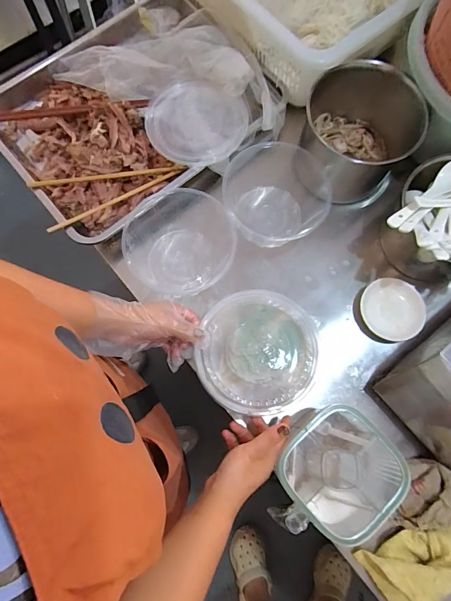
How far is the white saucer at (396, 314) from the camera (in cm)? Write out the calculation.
Edges: (359, 311), (426, 311)
Real span ≈ 10.4 cm
Span in the image = 426 − 359 = 67 px
Focal length ≈ 350 px
Distance = focal length × real span / span in the image = 350 × 10.4 / 67 = 54.3 cm
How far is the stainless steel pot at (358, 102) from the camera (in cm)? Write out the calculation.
Edges: (357, 59), (357, 202)
Real span ≈ 22.9 cm
Span in the image = 202 − 59 = 143 px
Distance = focal length × real span / span in the image = 350 × 22.9 / 143 = 56.0 cm
